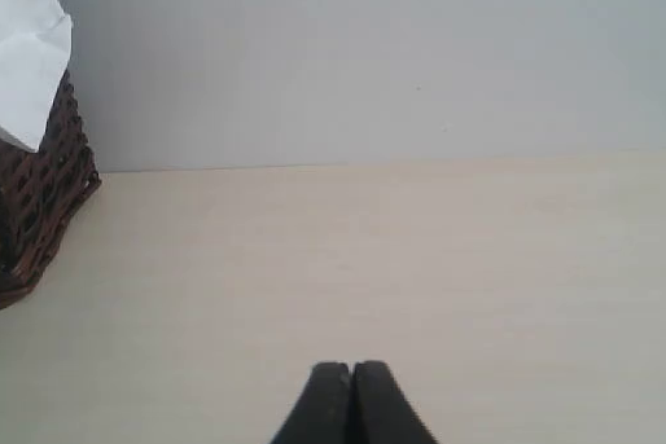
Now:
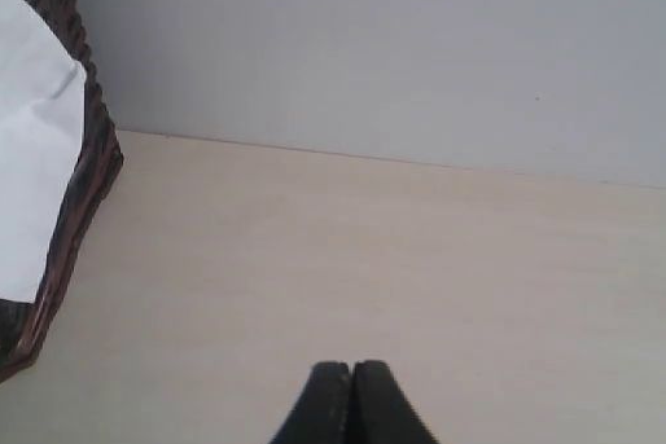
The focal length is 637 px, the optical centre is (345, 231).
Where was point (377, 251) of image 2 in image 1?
[315, 215]
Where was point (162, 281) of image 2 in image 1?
[136, 247]
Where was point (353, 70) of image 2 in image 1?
[277, 86]
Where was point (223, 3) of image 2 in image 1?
[173, 43]
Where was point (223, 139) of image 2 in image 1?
[183, 168]
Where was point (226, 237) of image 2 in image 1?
[188, 220]
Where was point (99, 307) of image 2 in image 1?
[83, 265]
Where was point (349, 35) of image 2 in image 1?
[269, 56]
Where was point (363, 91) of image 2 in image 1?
[288, 104]
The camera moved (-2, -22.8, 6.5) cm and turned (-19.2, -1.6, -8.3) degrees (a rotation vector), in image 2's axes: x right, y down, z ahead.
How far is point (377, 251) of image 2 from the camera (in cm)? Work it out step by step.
In image 1: (315, 215)
Lens distortion: small
Without the rotation = (315, 215) rotated by (19.2, 1.6, 8.3) degrees = (351, -11)
Disparity in y = -11 - 251 = -262 px
Pixels from centre = -11 - 231 = -242 px
Depth = (focal length * move down - pixels from centre * move ahead) / disparity = (637 * (-22.8) - (-242) * 6.5) / (-262) = (-14523.6 - (-1573)) / (-262) = -12950.6 / (-262) = 49.4 cm
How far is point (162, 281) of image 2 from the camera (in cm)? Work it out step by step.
In image 1: (136, 247)
Lens distortion: small
Without the rotation = (136, 247) rotated by (19.2, 1.6, 8.3) degrees = (160, -3)
Disparity in y = -3 - 281 = -284 px
Pixels from centre = -3 - 231 = -234 px
Depth = (focal length * move down - pixels from centre * move ahead) / disparity = (637 * (-22.8) - (-234) * 6.5) / (-284) = (-14523.6 - (-1521)) / (-284) = -13002.6 / (-284) = 45.8 cm
